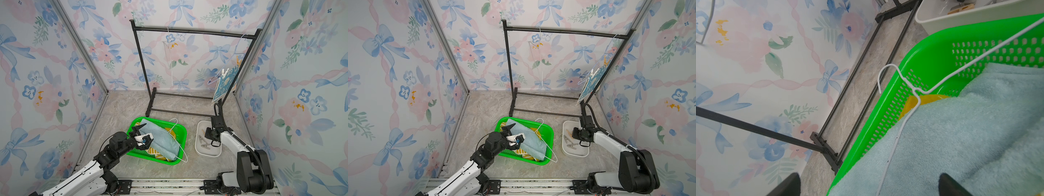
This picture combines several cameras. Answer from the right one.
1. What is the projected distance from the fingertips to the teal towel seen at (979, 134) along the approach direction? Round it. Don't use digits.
five centimetres
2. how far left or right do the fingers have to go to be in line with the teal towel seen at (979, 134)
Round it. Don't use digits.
eleven centimetres right
